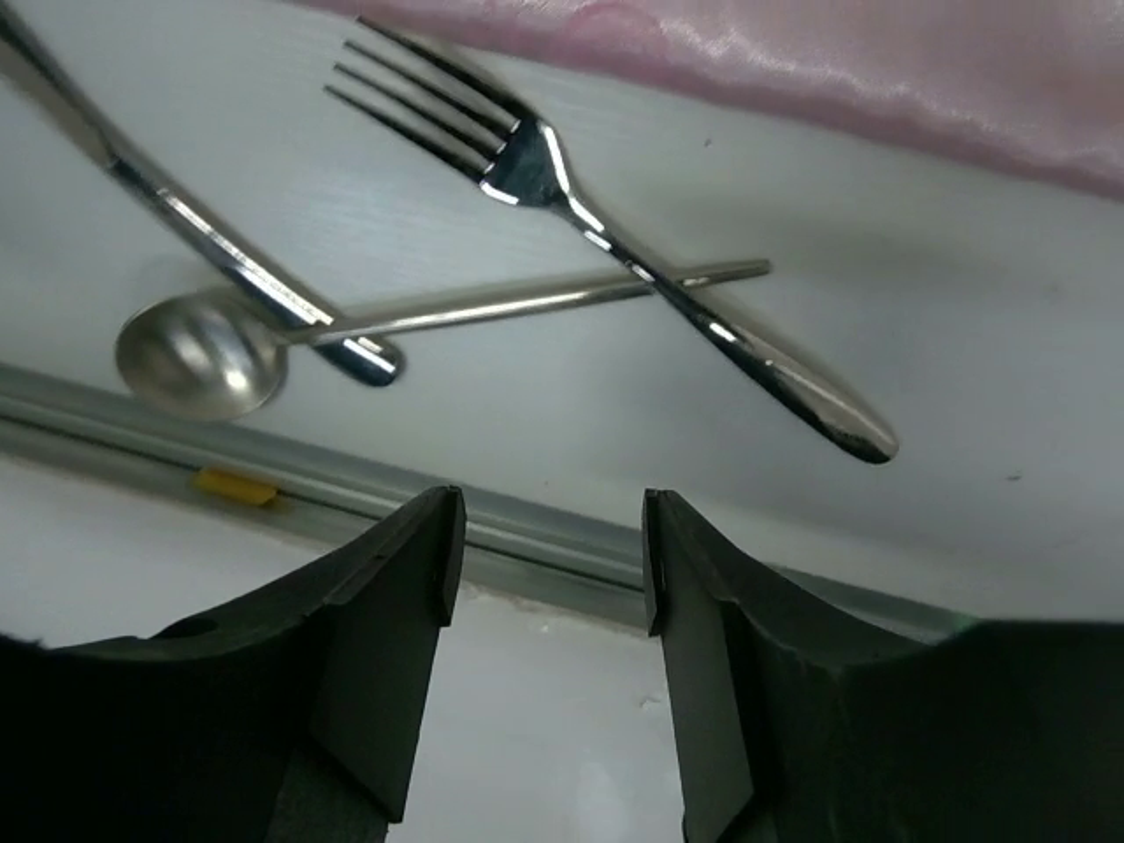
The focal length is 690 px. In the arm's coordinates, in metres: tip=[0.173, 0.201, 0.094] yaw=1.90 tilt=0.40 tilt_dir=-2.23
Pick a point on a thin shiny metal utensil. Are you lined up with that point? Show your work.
Thin shiny metal utensil: at (373, 360)
Spot straight below the gripper: (618, 351)
Offset right in the image ≈ -0.082 m
Offset up in the image ≈ -0.010 m
Image right, in the arm's axes = (cos(yaw), sin(yaw)) = (cos(1.90), sin(1.90)) = (-0.323, 0.946)
Image up, in the arm's axes = (-sin(yaw), cos(yaw)) = (-0.946, -0.323)
Move = offset right × image right + offset up × image up = -0.082 × (-0.323, 0.946) + (-0.010) × (-0.946, -0.323) = (0.036, -0.074) m
Target = tip + move = (0.173, 0.201) + (0.036, -0.074) = (0.209, 0.127) m
Length of the move = √(0.036² + (-0.074)²) = 0.082 m
Lined up (within 0.02 m)? 0.082 ≥ 0.02, so no
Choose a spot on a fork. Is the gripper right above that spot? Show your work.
Fork: at (510, 153)
Spot straight below the gripper: (618, 351)
Offset right in the image ≈ -0.030 m
Offset up in the image ≈ 0.058 m
Image right, in the arm's axes = (cos(yaw), sin(yaw)) = (cos(1.90), sin(1.90)) = (-0.323, 0.946)
Image up, in the arm's axes = (-sin(yaw), cos(yaw)) = (-0.946, -0.323)
Move = offset right × image right + offset up × image up = -0.030 × (-0.323, 0.946) + 0.058 × (-0.946, -0.323) = (-0.045, -0.047) m
Target = tip + move = (0.173, 0.201) + (-0.045, -0.047) = (0.128, 0.154) m
Length of the move = √((-0.045)² + (-0.047)²) = 0.065 m
Lined up (within 0.02 m)? 0.065 ≥ 0.02, so no
